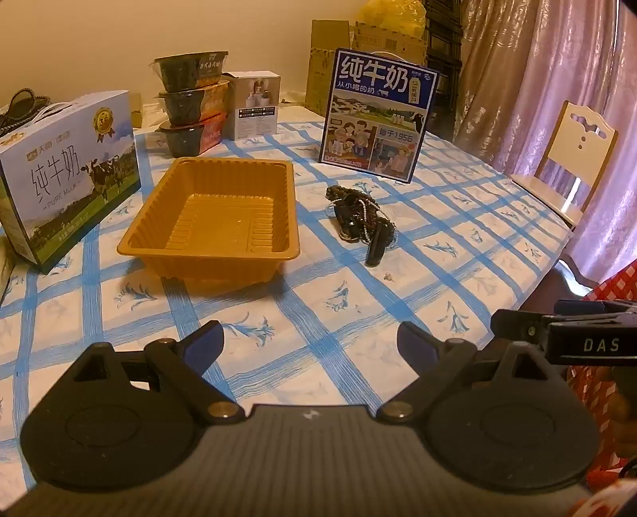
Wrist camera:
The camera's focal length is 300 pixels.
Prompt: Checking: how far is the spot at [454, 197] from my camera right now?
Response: 64.9 cm

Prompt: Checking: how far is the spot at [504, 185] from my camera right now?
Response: 80.7 cm

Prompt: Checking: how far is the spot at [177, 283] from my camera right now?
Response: 34.6 cm

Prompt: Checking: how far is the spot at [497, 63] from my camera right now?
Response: 131.0 cm

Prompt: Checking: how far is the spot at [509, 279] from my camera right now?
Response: 42.8 cm

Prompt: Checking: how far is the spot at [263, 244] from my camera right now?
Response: 42.7 cm

